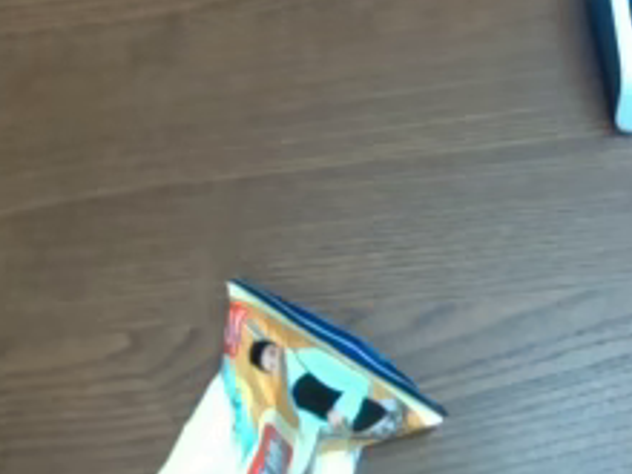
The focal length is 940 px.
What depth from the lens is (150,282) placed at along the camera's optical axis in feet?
1.838

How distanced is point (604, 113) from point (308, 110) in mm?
179

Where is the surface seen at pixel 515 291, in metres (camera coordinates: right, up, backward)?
(0.114, -0.031, -0.525)

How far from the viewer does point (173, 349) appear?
54.5 cm

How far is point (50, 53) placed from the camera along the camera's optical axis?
0.624 metres

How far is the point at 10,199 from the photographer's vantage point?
0.593m

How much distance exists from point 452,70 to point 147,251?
216mm

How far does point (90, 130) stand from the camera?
0.600 metres

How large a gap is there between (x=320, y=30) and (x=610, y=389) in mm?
284

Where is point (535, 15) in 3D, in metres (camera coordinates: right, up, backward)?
(0.138, 0.138, -0.580)

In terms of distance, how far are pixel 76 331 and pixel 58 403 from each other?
4.3cm

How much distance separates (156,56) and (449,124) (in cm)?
19.5

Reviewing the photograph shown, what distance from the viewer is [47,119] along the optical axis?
608 mm

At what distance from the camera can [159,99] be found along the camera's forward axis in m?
0.600

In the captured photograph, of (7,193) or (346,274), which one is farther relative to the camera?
(7,193)

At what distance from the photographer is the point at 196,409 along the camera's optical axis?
53.1 centimetres

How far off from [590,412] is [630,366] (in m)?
0.034

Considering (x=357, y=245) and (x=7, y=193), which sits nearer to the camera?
(x=357, y=245)

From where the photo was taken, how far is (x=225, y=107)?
23.27 inches

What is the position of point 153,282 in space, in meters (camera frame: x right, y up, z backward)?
(-0.095, -0.028, -0.560)
